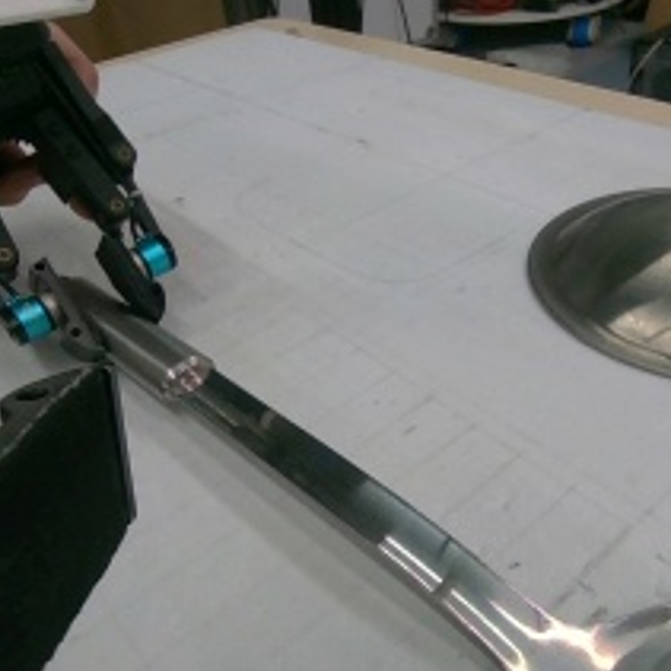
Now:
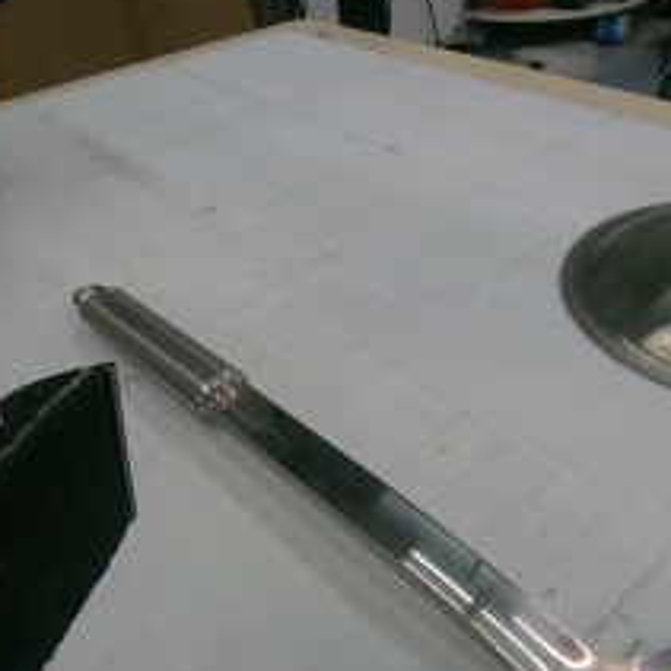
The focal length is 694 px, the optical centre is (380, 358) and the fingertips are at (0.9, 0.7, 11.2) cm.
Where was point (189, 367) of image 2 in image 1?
[155, 354]
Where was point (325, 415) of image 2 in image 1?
[293, 399]
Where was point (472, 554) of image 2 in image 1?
[441, 533]
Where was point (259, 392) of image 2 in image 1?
[227, 378]
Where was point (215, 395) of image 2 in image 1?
[180, 381]
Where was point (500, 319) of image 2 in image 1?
[467, 304]
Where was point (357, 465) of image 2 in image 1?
[324, 446]
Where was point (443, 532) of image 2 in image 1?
[410, 510]
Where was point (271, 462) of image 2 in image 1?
[240, 447]
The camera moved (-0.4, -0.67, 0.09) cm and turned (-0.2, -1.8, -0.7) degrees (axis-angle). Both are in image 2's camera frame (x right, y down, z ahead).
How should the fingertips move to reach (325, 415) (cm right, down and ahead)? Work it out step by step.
In image 1: (293, 399)
Lens distortion: small
Corrected for the turn = (293, 399) rotated by (0.2, 1.8, 0.7) degrees = (315, 396)
Disparity in y = 396 - 415 = -19 px
Pixels from centre = 396 - 358 = 38 px
Depth = (focal length * move down - pixels from centre * move ahead) / disparity = (694 * (-0.67) - 38 * 0.09) / (-19) = (-464.98 - 3.42) / (-19) = -468.4 / (-19) = 24.7 cm
Right of the camera = (x - centre x) * depth / focal length = (325 - 380) * 24.7 / 694 = -2.0 cm
Down from the camera = (y - centre y) * depth / focal length = (415 - 358) * 24.7 / 694 = 2.0 cm
Offset = (right, down, depth) - fingertips = (-2.0, 2.0, 24.7) - (0.9, 0.7, 11.2) = (-2.9, 1.3, 13.5) cm
Would the fingertips close on that exact spot? no
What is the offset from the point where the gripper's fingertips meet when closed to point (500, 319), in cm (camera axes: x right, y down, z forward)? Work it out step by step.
In image 1: (467, 304)
Lens distortion: small
Corrected for the turn = (467, 304) rotated by (0.2, 1.8, 0.7) degrees = (490, 303)
Disparity in y = 303 - 319 = -16 px
Pixels from centre = 303 - 358 = -55 px
Depth = (focal length * move down - pixels from centre * move ahead) / disparity = (694 * (-0.67) - (-55) * 0.09) / (-16) = (-464.98 - (-4.95)) / (-16) = -460.03 / (-16) = 28.8 cm
Right of the camera = (x - centre x) * depth / focal length = (500 - 380) * 28.8 / 694 = 5.0 cm
Down from the camera = (y - centre y) * depth / focal length = (319 - 358) * 28.8 / 694 = -1.6 cm
Offset = (right, down, depth) - fingertips = (5.0, -1.6, 28.8) - (0.9, 0.7, 11.2) = (4.1, -2.3, 17.6) cm
Would the fingertips close on that exact spot? no
